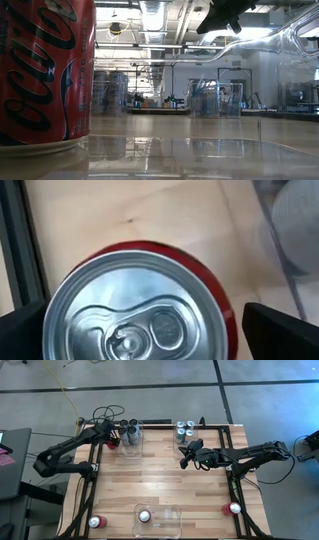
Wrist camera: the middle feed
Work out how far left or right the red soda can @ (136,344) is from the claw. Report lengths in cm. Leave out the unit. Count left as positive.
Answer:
+0.5
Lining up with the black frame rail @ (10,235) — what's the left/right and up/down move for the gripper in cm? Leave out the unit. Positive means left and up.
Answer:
[+9.1, +0.3]
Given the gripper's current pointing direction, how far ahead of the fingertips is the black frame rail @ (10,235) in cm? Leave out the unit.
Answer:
11.2
